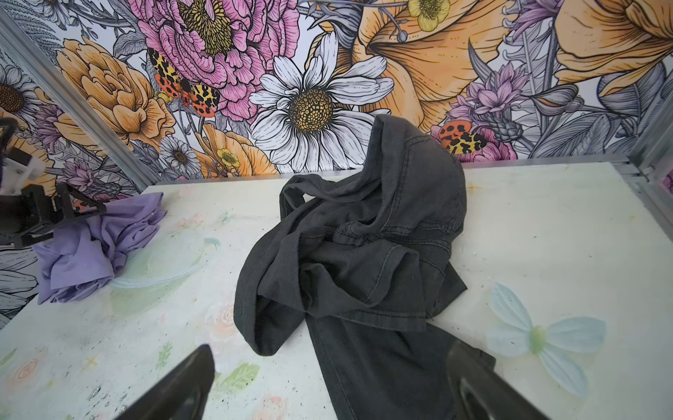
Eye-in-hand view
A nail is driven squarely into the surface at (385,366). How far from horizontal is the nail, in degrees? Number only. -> 70
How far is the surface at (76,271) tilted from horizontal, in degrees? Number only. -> 48
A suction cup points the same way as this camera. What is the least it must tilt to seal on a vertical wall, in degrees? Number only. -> 42
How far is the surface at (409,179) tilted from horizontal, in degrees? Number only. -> 69
